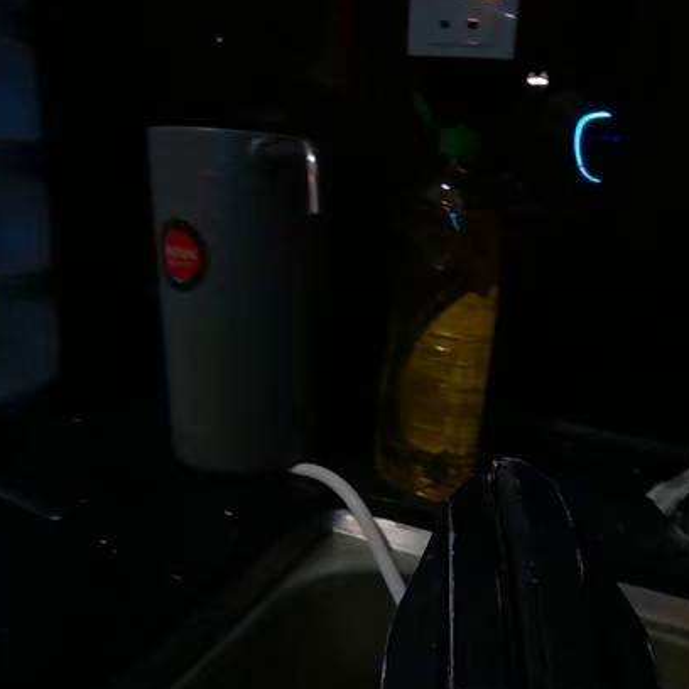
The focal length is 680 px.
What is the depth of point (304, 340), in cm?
46.7
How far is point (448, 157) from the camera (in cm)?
43.7
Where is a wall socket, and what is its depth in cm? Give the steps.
Pixel: (465, 19)
Opposite edges: (409, 27), (515, 27)
Size in pixels = 515 - 409 = 106 px
Actual size ≈ 7.5 cm
Depth = focal length * actual size / size in pixels = 680 * 7.5 / 106 = 48.1 cm
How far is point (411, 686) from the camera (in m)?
0.07
